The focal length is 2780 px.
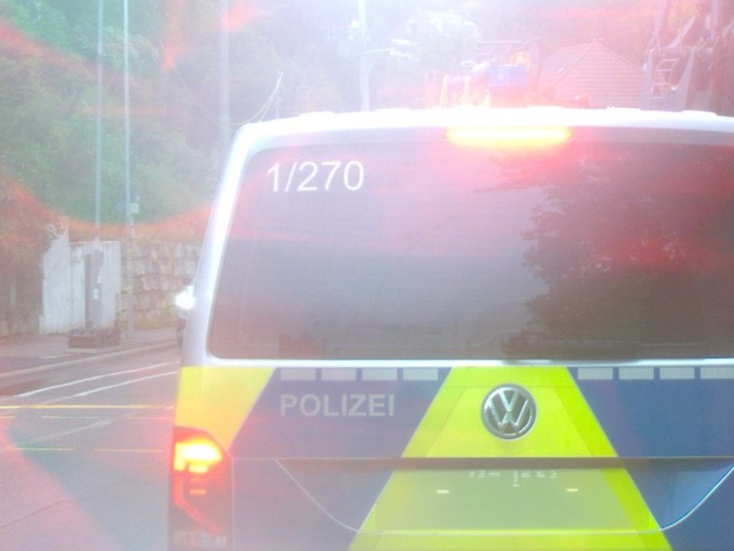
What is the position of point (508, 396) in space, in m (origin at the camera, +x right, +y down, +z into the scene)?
(0.35, 0.30, 6.99)

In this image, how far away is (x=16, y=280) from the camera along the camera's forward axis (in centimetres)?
4351

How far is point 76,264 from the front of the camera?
47428mm

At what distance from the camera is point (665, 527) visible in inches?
274

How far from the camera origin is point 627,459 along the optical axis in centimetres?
697

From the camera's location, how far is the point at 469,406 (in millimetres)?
6988

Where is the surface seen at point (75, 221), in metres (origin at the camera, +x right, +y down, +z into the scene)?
(-4.86, -0.91, 46.83)

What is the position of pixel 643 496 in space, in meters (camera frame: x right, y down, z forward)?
(0.70, 0.55, 6.98)

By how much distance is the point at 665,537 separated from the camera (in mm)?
6960

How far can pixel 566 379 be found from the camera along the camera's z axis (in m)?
6.96

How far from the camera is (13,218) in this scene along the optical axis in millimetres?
43324

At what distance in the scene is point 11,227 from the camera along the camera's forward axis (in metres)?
43.3
